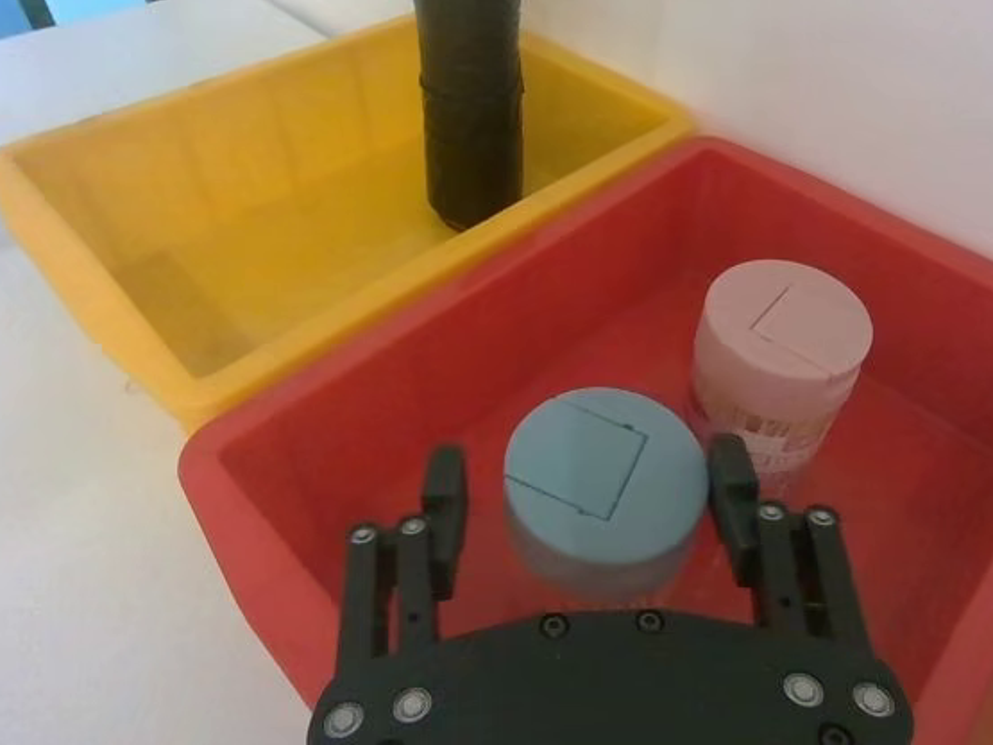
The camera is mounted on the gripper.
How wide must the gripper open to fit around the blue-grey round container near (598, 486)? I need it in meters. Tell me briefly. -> The blue-grey round container near (598, 486): about 0.046m.
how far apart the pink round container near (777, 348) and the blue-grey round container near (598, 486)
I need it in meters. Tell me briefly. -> Around 0.070m, point to point.
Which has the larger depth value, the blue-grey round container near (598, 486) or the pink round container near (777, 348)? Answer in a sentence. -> The farther one is the pink round container.
